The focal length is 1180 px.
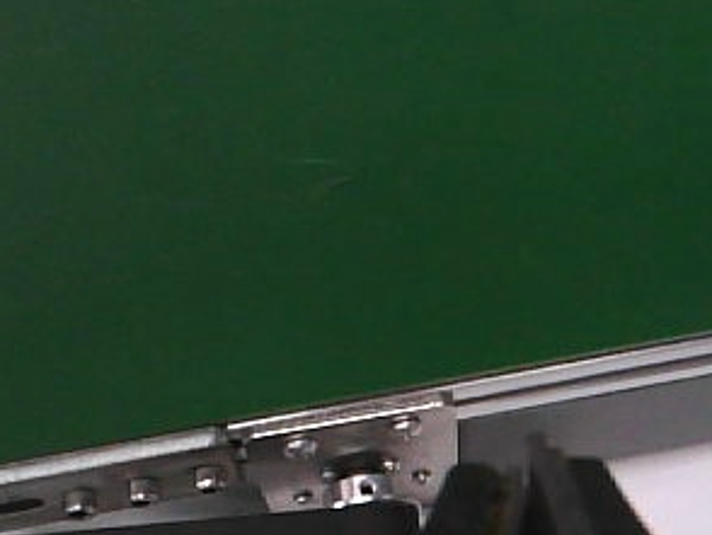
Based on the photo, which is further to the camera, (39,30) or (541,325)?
(39,30)

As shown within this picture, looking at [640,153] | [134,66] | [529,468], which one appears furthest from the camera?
[134,66]

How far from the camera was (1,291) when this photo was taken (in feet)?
0.979

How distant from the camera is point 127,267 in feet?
0.978

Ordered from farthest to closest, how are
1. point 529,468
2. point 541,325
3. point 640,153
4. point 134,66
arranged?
point 134,66
point 640,153
point 541,325
point 529,468

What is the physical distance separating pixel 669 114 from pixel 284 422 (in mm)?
127

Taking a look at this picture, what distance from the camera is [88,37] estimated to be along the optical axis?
13.22 inches

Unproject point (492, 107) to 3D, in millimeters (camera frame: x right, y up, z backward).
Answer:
(36, 42, -311)

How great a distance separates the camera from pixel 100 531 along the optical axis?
27.4 cm

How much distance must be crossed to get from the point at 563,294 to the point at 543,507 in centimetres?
17.9

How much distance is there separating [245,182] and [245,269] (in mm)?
26

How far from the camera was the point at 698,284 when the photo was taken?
27.9 centimetres

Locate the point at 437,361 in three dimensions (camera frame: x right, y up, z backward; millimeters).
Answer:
(19, -22, -276)

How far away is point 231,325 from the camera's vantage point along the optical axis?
0.942ft

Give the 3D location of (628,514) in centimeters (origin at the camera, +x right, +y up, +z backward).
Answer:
(2.4, -2.1, -10.1)

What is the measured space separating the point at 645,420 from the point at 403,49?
0.391 feet

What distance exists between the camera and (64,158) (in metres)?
0.317

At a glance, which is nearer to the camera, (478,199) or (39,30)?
(478,199)

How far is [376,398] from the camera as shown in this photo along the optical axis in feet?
0.900

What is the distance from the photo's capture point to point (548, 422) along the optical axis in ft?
0.997

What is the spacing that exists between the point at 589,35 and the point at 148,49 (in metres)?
0.119

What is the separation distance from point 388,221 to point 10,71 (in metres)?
0.112
